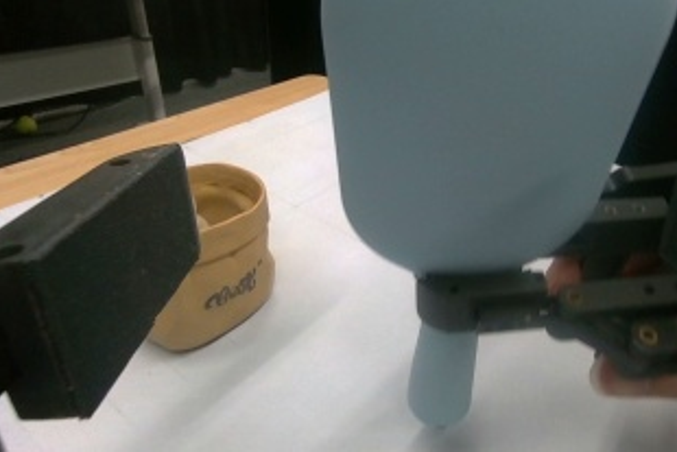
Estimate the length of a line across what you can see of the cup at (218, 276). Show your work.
Actual size ~ 10.2 cm
Opposite edges: (201, 345), (245, 169)
Size in pixels = sqrt((245 - 201)**2 + (345 - 169)**2) = 181 px
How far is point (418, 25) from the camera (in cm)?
10.0
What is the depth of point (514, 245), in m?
0.134
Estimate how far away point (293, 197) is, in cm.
40.1
